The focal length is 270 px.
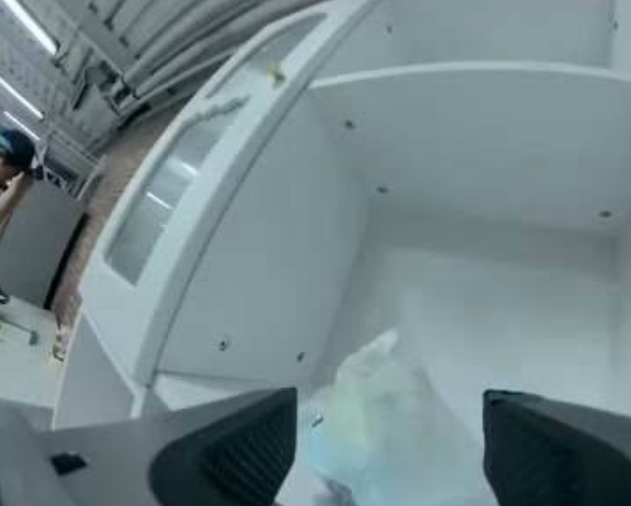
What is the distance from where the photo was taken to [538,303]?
259 mm

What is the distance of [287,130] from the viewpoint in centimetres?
27.6

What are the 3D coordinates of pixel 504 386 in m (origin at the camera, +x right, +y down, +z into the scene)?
(0.218, 0.162, 0.244)

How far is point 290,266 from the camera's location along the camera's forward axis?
0.31 m

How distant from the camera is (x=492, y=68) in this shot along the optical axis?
0.17m

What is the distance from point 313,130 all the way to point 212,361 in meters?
0.27

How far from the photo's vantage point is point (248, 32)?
47.98 inches

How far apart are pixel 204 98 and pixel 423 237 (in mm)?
437

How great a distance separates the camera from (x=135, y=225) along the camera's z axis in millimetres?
346

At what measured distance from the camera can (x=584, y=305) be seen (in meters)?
0.22

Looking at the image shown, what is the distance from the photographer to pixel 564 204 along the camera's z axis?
23.8cm

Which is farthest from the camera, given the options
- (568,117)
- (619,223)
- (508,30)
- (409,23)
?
(409,23)

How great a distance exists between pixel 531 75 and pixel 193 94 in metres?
2.27

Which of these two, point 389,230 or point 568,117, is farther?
point 389,230

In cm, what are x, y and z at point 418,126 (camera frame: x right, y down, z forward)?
(10.6, -14.0, 26.2)

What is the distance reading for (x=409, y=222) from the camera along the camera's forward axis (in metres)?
0.41

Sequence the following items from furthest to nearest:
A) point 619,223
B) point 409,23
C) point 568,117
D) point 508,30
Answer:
1. point 409,23
2. point 508,30
3. point 619,223
4. point 568,117

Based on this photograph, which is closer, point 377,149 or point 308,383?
point 377,149

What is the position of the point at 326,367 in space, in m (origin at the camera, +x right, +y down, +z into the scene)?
(0.011, 0.168, 0.379)

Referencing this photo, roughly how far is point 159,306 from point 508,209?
1.346 feet

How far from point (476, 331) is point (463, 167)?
21.1cm

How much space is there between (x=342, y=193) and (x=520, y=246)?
0.27m

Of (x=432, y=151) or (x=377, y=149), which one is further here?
(x=377, y=149)
